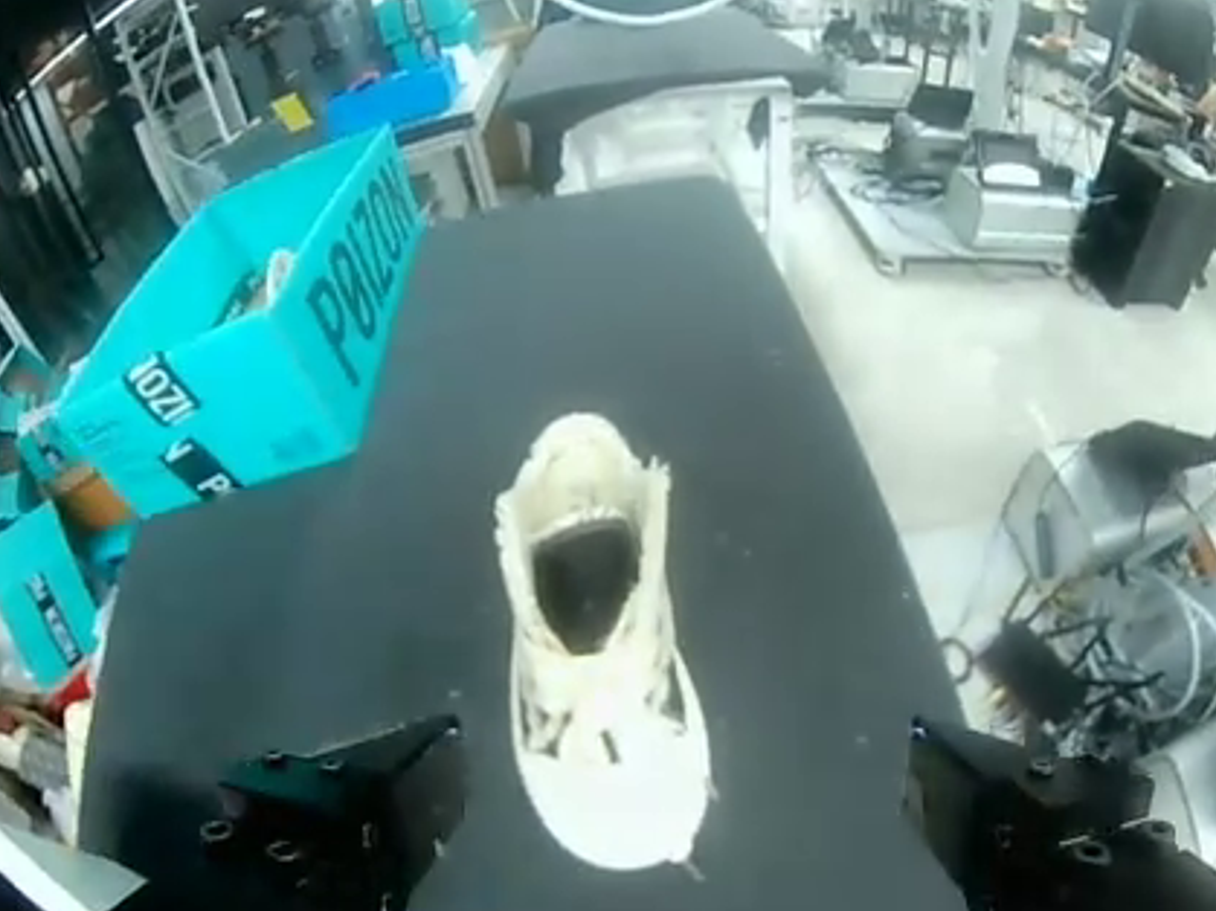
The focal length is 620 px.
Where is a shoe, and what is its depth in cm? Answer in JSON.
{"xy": [602, 697], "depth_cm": 25.7}
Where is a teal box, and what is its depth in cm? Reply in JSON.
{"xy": [222, 381], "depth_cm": 35.5}
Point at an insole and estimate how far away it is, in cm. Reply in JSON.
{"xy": [590, 561], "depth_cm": 30.8}
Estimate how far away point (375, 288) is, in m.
0.513
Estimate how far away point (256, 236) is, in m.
0.605
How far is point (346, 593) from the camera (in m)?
0.383
